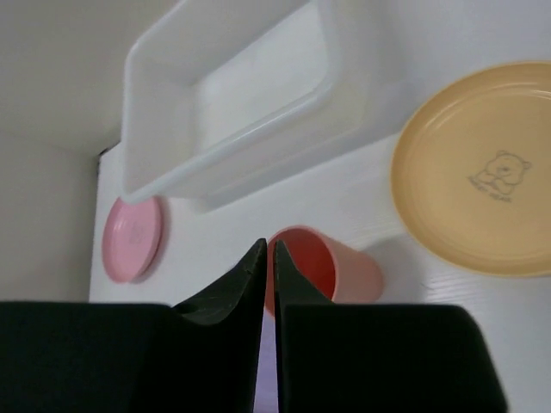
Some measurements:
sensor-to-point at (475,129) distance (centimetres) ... 34
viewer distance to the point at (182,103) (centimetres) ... 64
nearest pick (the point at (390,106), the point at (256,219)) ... point at (390,106)
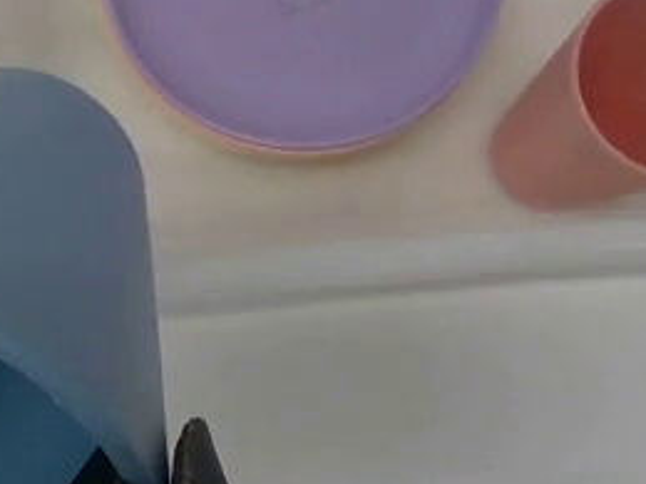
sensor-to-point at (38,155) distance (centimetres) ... 17
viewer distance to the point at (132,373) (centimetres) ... 13
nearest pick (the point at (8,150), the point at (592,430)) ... point at (8,150)
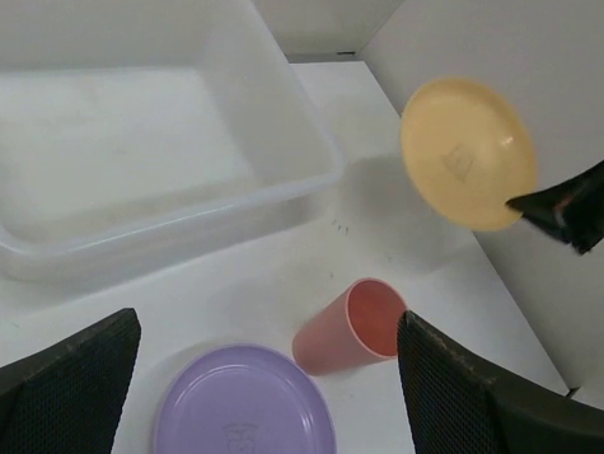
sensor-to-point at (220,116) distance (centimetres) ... 70
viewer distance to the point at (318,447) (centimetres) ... 53
